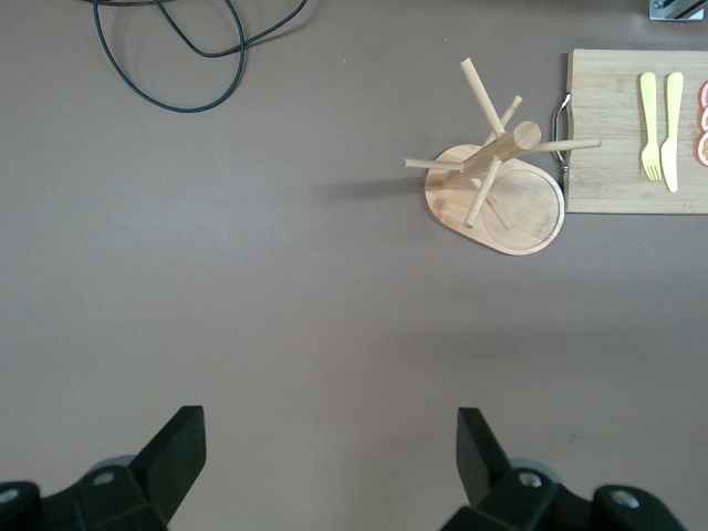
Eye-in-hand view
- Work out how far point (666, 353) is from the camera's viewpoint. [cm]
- 67.4 cm.
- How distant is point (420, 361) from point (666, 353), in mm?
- 392 mm.
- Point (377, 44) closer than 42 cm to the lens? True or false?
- False.
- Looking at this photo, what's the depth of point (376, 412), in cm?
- 67.1 cm.
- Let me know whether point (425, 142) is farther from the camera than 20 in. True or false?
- True.
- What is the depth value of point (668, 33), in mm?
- 639 mm.
